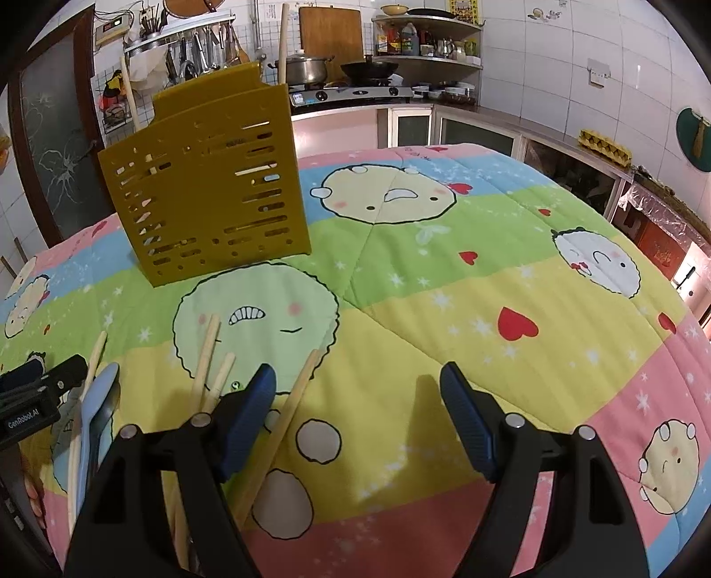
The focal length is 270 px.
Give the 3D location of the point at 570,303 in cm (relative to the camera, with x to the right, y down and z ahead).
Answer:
(14.9, 0.8, 14.7)

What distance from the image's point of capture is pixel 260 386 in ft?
0.303

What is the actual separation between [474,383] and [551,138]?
128.2 cm

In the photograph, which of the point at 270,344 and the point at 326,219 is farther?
the point at 326,219

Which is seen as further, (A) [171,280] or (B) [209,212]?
(A) [171,280]

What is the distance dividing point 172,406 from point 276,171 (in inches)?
6.43

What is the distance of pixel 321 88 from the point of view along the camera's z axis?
3.263 feet

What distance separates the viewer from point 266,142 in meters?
0.154

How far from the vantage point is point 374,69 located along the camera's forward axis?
3.513 feet

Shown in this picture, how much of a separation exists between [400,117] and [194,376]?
1449mm

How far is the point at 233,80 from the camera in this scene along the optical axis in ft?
0.553

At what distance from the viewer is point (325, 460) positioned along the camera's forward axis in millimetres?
104

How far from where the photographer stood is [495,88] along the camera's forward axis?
4.227 feet

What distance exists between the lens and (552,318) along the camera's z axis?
14.2 cm

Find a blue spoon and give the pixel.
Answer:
(95,400)

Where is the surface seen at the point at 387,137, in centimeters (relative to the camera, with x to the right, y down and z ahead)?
(15.6, -78.5, 122.8)

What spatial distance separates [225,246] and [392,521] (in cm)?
20.6
